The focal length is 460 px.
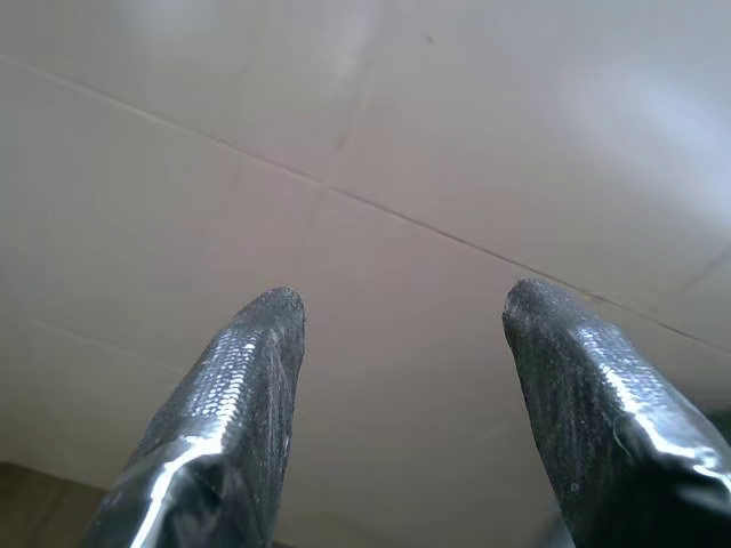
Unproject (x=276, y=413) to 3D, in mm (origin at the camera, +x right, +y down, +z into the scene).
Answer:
(-14, 23, 74)

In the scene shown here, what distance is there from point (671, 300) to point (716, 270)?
0.036 metres

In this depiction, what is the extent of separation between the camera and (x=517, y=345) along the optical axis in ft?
0.310

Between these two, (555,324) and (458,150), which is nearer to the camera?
(555,324)

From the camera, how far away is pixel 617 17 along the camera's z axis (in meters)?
0.237

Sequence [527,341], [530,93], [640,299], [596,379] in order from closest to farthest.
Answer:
[596,379] → [527,341] → [530,93] → [640,299]

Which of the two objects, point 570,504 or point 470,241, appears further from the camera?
point 470,241

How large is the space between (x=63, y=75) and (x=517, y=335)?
31.9cm

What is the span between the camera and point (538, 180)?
0.971ft

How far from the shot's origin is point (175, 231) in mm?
349

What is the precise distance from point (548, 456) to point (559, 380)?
0.015 metres

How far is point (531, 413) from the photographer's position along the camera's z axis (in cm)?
8.7

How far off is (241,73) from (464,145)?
140mm

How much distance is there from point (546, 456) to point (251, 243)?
0.977 feet

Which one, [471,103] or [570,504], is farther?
[471,103]

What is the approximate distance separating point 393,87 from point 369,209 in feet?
0.274

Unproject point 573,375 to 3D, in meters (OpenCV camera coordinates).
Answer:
(0.031, 0.016, 0.068)

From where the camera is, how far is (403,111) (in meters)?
0.274

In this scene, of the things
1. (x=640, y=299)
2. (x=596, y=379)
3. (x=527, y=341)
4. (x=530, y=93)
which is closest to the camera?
(x=596, y=379)

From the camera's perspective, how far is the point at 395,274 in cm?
35.2

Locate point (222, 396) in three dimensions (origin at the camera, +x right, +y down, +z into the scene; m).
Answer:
(-0.019, 0.017, 0.062)

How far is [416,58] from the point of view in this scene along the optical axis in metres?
0.255

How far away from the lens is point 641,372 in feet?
0.205
